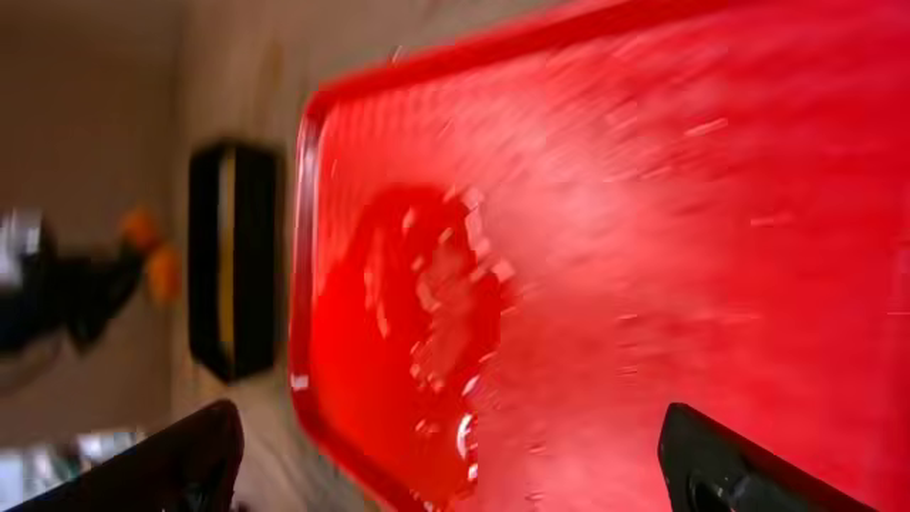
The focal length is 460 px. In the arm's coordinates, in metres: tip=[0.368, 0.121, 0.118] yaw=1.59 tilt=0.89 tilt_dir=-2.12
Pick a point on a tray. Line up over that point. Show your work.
Tray: at (683, 214)
Spot straight below the gripper: (681, 344)
Error right in the image ≈ 0.001 m
Error up in the image ≈ 0.052 m
Image right, in the arm's axes = (cos(yaw), sin(yaw)) = (cos(1.59), sin(1.59)) = (-0.019, 1.000)
Image up, in the arm's axes = (-sin(yaw), cos(yaw)) = (-1.000, -0.019)
Move = error right × image right + error up × image up = 0.001 × (-0.019, 1.000) + 0.052 × (-1.000, -0.019) = (-0.052, 0.000) m
Target = tip + move = (0.368, 0.121) + (-0.052, 0.000) = (0.316, 0.121) m
Distance to move = √((-0.052)² + 0.000²) = 0.052 m
Lined up already (within 0.02 m)? 0.052 ≥ 0.02, so no
